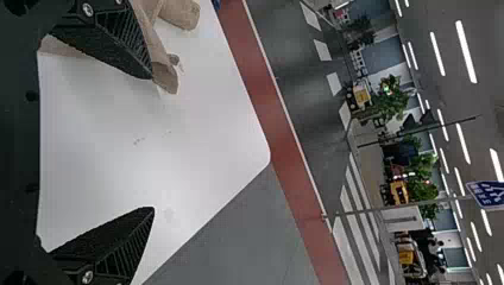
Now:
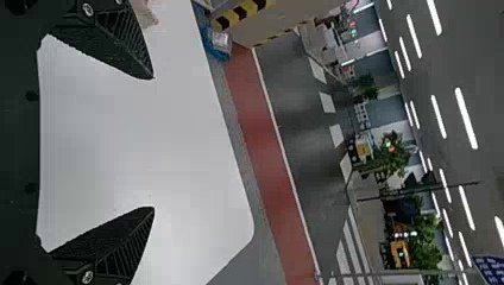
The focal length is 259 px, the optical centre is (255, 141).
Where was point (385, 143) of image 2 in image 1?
[383, 88]
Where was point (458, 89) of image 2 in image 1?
[458, 22]
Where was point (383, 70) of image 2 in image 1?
[379, 10]
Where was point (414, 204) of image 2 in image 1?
[412, 146]
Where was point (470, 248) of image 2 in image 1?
[465, 181]
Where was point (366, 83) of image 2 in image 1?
[362, 26]
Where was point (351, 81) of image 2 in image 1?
[345, 25]
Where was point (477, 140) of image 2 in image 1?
[476, 74]
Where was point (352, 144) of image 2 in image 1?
[350, 92]
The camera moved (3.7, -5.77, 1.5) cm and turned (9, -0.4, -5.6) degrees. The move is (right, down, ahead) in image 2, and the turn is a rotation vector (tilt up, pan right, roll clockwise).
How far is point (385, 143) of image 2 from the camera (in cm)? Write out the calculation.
Same point in image 1: (383, 88)
Lens distortion: small
With the camera's turn undone = (383, 88) rotated by (-9, 0.4, 5.6) degrees = (386, 142)
Disparity in x = 386 - 385 = 1 px, too small to triangulate
Depth by eye ≈ 907.6 cm
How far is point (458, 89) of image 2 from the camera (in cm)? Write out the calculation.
Same point in image 1: (458, 22)
Lens distortion: small
With the camera's turn undone = (458, 22) rotated by (-9, 0.4, 5.6) degrees = (459, 87)
Disparity in y = 87 - 89 = -2 px, too small to triangulate
Depth by eye ≈ 504.0 cm
